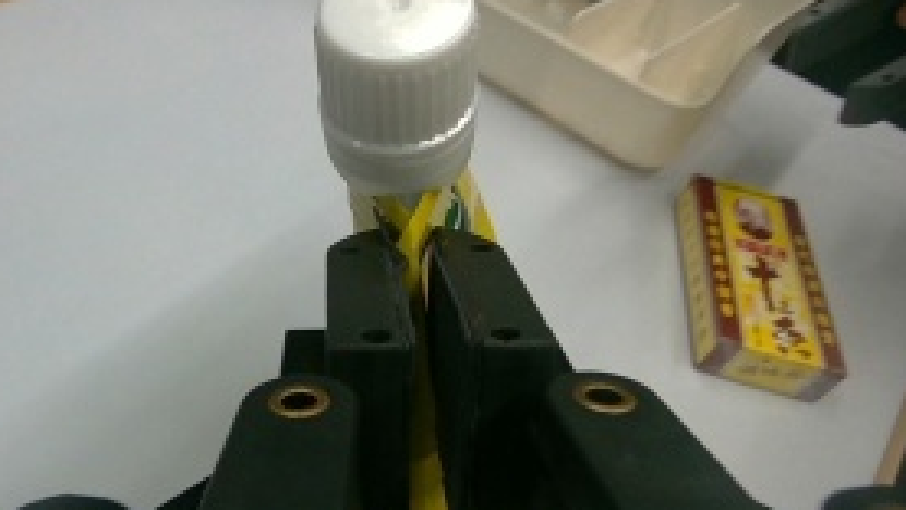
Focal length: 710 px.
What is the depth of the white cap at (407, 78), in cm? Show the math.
Physical size ≈ 2.3 cm
Edges: (318, 78), (475, 78)
Size in pixels = 475 − 318 = 157 px
Depth = focal length × physical size / size in pixels = 710 × 2.3 / 157 = 10.4 cm
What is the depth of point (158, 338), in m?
0.28
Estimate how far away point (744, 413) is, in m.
0.31
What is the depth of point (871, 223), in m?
0.42
